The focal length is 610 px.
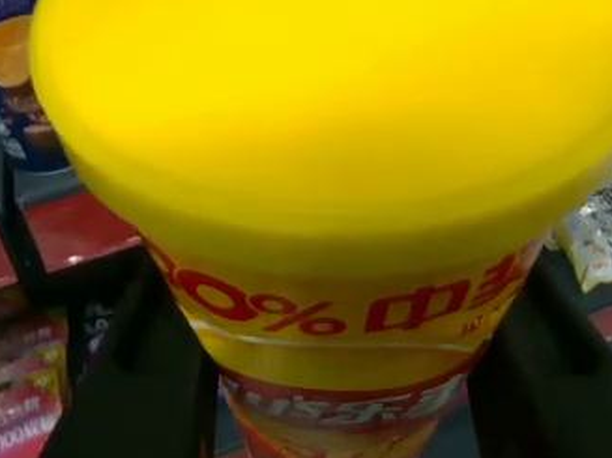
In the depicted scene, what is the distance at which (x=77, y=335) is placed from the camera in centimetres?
77.1

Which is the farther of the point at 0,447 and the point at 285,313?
the point at 0,447

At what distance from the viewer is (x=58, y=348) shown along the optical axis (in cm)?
74.7

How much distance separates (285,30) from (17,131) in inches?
13.48

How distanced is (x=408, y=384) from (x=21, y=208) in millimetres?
332

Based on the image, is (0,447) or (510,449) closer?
(510,449)

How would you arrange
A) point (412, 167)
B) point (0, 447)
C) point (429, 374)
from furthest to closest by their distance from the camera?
point (0, 447) → point (429, 374) → point (412, 167)

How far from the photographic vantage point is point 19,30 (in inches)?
12.25

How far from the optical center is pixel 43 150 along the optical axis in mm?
361

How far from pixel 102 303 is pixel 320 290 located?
2.593 ft

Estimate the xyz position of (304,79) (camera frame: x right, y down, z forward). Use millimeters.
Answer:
(0, -14, 55)

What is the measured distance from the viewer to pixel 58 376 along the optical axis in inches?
27.92

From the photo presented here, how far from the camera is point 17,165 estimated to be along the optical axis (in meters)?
0.38

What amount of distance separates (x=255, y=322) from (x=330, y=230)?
20mm

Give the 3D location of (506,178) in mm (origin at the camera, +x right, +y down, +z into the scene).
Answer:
(17, -4, 51)

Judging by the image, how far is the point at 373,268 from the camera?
0.171ft

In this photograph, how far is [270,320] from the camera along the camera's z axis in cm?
6.4

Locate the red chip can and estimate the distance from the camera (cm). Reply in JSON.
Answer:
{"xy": [356, 71], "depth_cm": 5.6}
